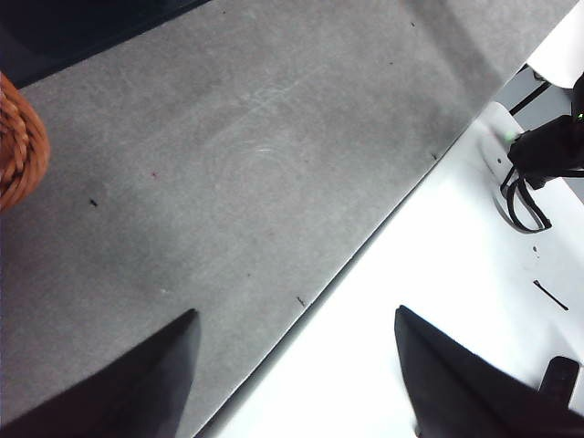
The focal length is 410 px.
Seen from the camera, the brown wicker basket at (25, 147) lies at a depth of 19.8 centimeters.
